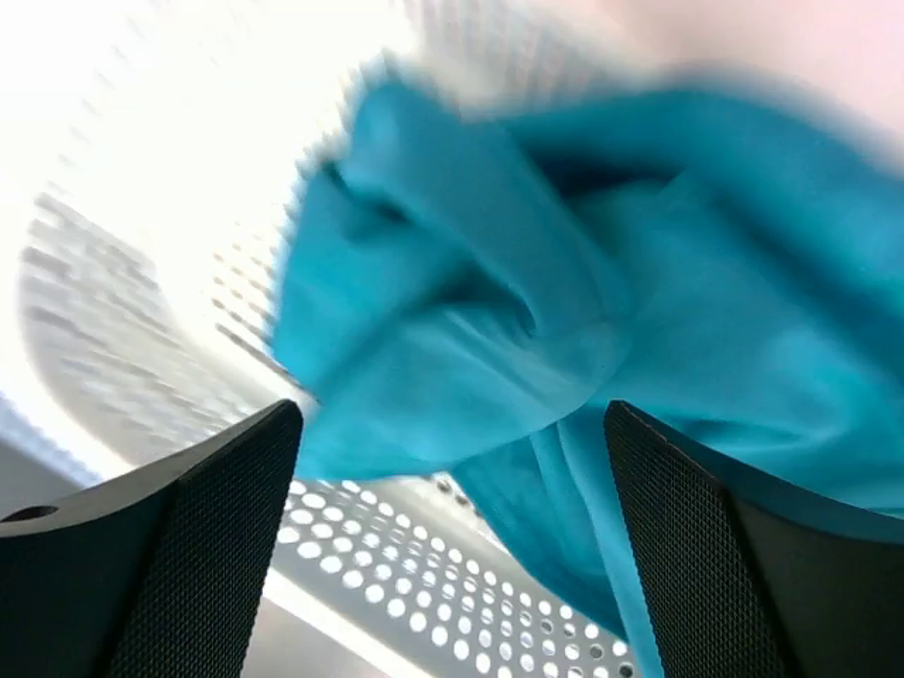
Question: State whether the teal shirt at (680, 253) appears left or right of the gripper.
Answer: Right, I think.

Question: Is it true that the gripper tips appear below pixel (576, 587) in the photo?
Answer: No.

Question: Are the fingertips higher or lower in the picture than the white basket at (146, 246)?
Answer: In the picture, the fingertips appear lower than the white basket at (146, 246).

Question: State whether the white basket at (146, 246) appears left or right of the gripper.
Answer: Left, I think.

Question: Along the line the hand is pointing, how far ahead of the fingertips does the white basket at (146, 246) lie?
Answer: Roughly 126 mm ahead of the tips.

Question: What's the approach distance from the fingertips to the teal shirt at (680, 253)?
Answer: About 57 mm, forward only.

